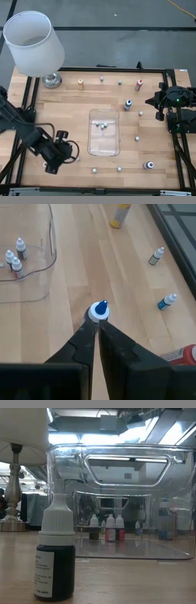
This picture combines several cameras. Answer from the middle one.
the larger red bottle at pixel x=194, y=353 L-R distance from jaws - 152 millimeters right
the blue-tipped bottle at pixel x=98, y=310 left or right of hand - right
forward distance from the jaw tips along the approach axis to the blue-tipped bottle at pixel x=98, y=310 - 123 millimeters
